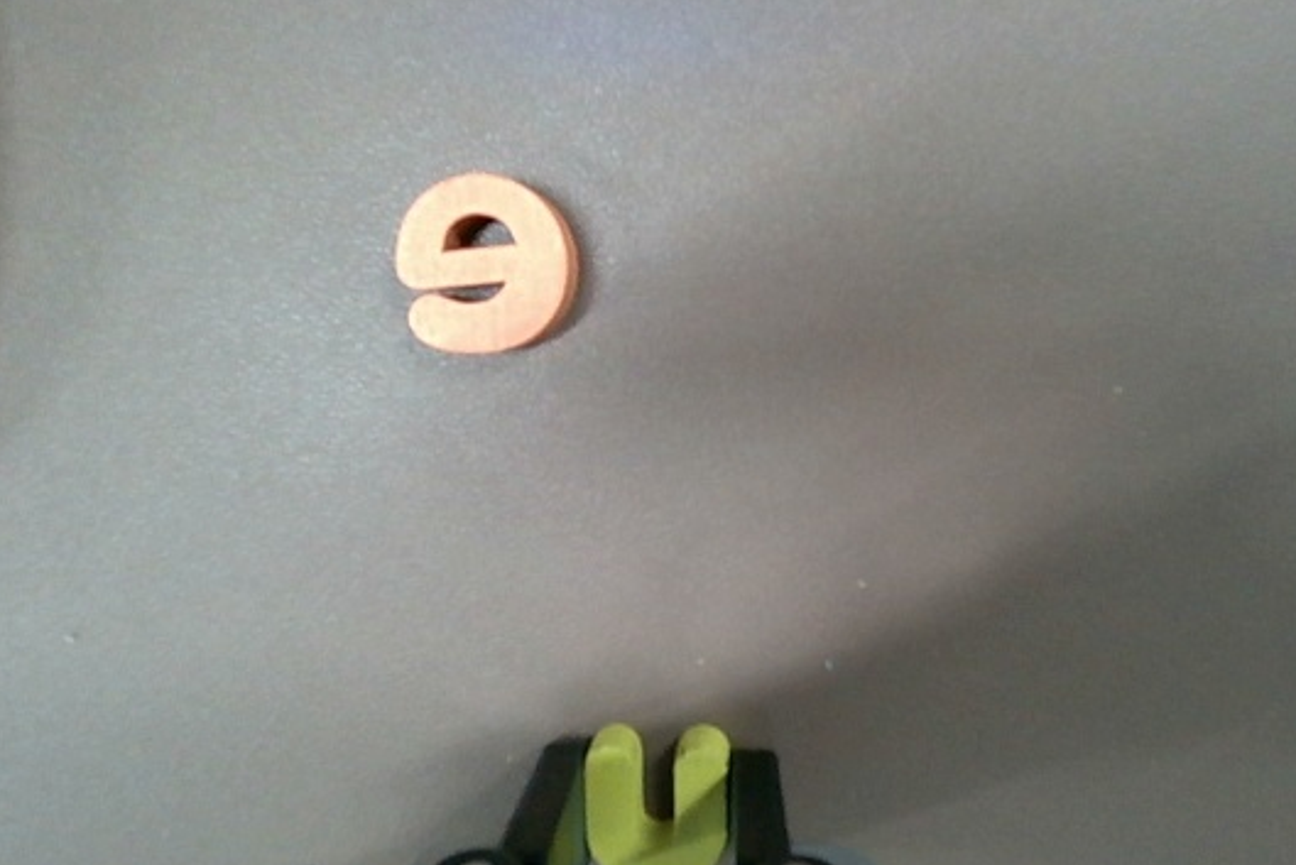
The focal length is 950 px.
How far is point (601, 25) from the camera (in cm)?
13.9
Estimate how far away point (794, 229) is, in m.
0.143
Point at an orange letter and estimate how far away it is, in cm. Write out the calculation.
Location: (486, 263)
Edges: (395, 263), (579, 263)
Size in pixels = 579 - 395 = 184 px
Physical size ≈ 2.7 cm
Depth = focal length · physical size / size in pixels = 950 · 2.7 / 184 = 13.9 cm
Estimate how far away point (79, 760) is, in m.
0.162
